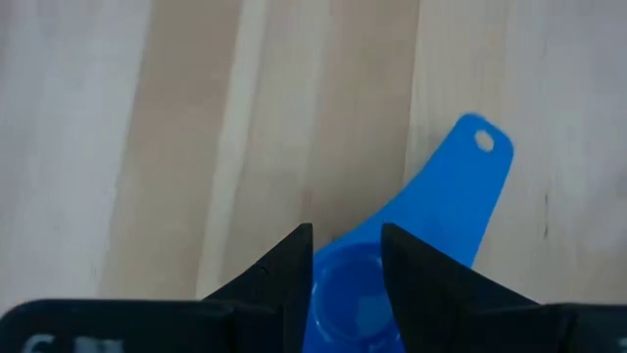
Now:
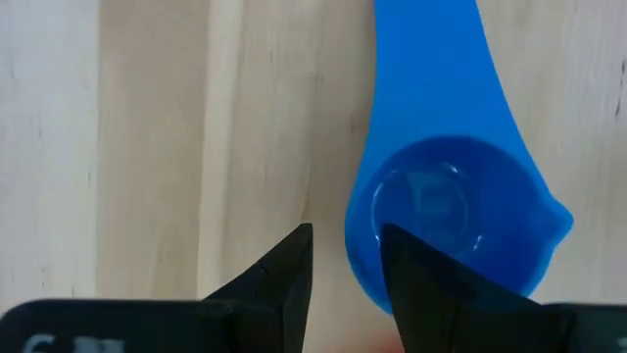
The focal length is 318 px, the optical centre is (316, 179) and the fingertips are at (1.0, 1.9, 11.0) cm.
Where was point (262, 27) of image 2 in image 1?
[261, 151]
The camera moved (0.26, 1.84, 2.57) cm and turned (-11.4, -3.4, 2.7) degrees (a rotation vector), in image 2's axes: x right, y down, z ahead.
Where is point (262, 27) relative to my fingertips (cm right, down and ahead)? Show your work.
Match in image 1: (261, 151)
Lens distortion: small
Corrected for the turn = (261, 151) rotated by (11.4, 3.4, -2.7) degrees = (276, 88)
Parallax in y = 88 - 27 = 61 px
Pixels from centre = 88 - 179 = -91 px
Depth = (focal length × move down - pixels from centre × move ahead) / parallax = (318 × 1.84 - (-91) × 2.57) / 61 = (585.12 - (-233.87)) / 61 = 818.99 / 61 = 13.4 cm
Right of the camera = (x - centre x) × depth / focal length = (262 - 316) × 13.4 / 318 = -2.3 cm
Down from the camera = (y - centre y) × depth / focal length = (27 - 179) × 13.4 / 318 = -6.4 cm
Offset = (right, down, depth) - fingertips = (-2.3, -6.4, 13.4) - (1.0, 1.9, 11.0) = (-3.3, -8.3, 2.4) cm
If I closed now, would that point be between the fingertips? no
